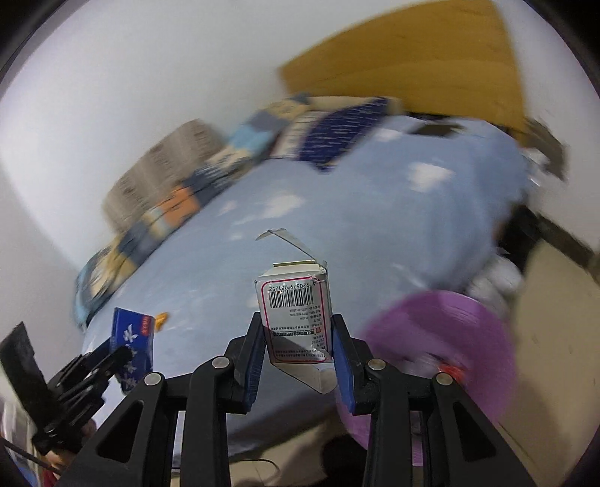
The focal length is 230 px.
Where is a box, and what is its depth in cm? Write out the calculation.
Position in the image: (292, 291)
Edge pixels: (261, 315), (331, 307)
Apparent span = √((331 − 261)² + (315 − 307)²) = 70 px
Real span ≈ 3.3 cm
Depth = focal length × real span ÷ apparent span = 230 × 3.3 ÷ 70 = 10.8 cm
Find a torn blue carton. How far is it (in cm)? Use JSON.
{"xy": [132, 328], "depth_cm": 16.8}
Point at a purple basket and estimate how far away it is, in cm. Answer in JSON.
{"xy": [444, 323], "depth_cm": 26.3}
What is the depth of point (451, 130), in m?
0.395
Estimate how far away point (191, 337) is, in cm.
42.0
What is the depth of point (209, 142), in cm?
103.3
